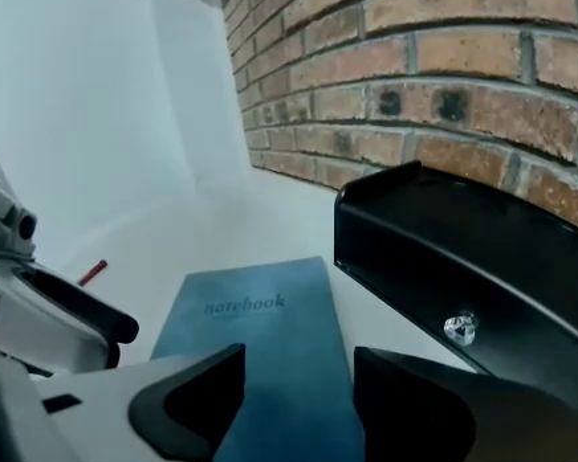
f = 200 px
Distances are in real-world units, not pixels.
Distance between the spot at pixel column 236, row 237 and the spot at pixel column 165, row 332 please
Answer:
They're about 16.1 centimetres apart.
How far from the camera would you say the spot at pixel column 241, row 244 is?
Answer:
Roughly 25.6 centimetres from the viewpoint.
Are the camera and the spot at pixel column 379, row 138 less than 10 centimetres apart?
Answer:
nope
